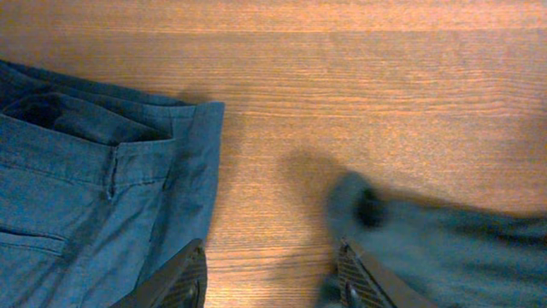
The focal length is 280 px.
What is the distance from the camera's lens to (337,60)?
0.318 m

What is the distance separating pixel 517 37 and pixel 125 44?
460 mm

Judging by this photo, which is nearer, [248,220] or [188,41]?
[248,220]

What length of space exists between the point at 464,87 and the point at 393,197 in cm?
15.2

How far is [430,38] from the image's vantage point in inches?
12.69

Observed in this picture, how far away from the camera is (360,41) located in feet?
1.057

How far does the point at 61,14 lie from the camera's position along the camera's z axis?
13.07 inches

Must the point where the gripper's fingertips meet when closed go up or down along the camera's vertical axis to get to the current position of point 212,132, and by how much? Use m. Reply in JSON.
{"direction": "up", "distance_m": 0.055}

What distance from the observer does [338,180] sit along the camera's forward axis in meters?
0.293

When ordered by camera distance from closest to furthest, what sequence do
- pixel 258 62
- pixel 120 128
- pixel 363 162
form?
1. pixel 120 128
2. pixel 363 162
3. pixel 258 62

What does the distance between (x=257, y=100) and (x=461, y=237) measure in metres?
0.256

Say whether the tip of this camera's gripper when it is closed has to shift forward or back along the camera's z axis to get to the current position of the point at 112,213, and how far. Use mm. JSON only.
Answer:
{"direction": "forward", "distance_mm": 132}

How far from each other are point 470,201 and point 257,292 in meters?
0.239

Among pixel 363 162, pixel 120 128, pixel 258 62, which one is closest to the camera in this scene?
pixel 120 128

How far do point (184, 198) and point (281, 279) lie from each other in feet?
0.409

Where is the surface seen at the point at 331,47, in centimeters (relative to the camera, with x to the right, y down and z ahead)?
(6.6, -12.4, 32.1)

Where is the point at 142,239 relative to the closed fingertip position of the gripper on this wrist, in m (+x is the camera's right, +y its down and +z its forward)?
(-0.109, 0.038, 0.135)

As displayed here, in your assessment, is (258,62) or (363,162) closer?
(363,162)

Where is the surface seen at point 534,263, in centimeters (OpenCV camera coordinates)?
(25.7, 10.8, 27.2)

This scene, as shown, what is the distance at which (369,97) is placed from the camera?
30.9 centimetres

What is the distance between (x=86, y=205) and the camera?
9.97 inches

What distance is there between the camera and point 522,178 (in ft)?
0.957

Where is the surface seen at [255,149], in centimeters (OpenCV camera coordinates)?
(-2.0, -0.6, 30.0)

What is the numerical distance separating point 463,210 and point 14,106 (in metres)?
0.459

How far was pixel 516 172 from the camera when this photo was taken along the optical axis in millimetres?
293

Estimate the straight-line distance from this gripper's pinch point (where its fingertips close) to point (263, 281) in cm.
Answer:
20.3

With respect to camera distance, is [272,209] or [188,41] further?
[188,41]
